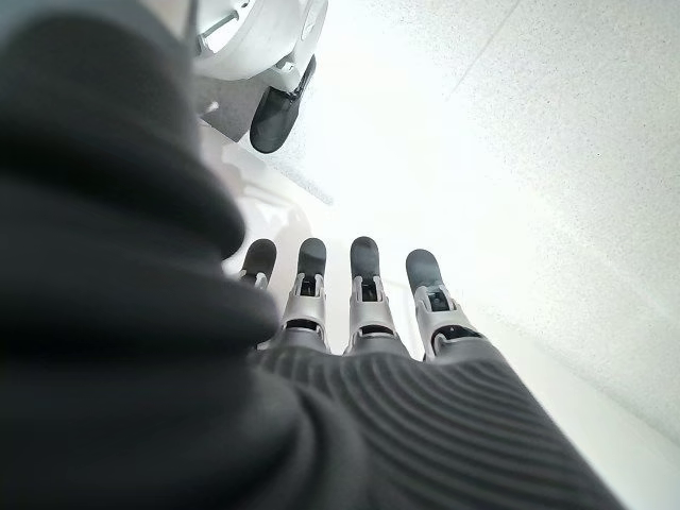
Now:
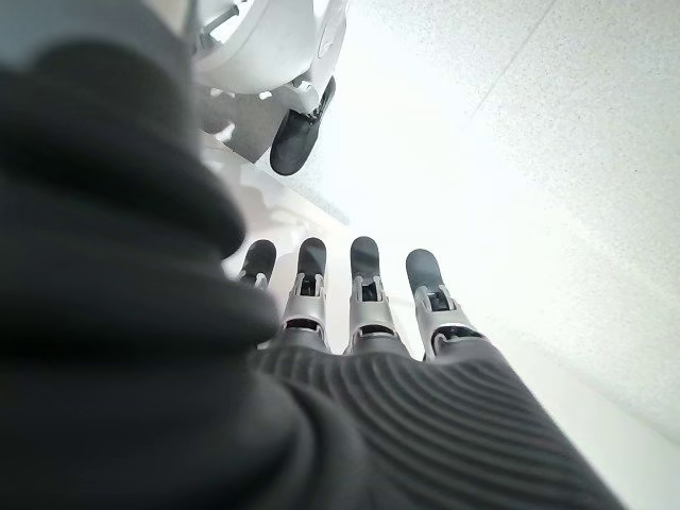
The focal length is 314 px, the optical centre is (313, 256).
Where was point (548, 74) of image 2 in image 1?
[522, 59]
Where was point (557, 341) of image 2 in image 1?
[519, 313]
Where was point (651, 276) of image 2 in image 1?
[607, 254]
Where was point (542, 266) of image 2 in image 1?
[508, 244]
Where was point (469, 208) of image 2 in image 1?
[443, 188]
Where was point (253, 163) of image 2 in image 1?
[234, 141]
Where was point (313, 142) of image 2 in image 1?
[294, 120]
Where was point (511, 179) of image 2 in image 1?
[483, 160]
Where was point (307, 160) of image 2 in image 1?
[288, 138]
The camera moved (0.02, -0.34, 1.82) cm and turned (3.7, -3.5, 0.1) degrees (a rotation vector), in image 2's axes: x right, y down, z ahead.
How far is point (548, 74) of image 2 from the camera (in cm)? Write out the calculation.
Match in image 1: (522, 59)
Lens distortion: small
Corrected for the turn = (522, 59) rotated by (-3.7, 3.5, -0.1) degrees = (542, 78)
Shift in x = 542 − 548 = -6 px, too small to triangulate
Depth ≈ 52.4 cm
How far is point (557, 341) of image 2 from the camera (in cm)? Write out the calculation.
Match in image 1: (519, 313)
Lens distortion: small
Corrected for the turn = (519, 313) rotated by (-3.7, 3.5, -0.1) degrees = (551, 337)
Shift in x = 551 − 557 = -6 px, too small to triangulate
Depth ≈ 64.0 cm
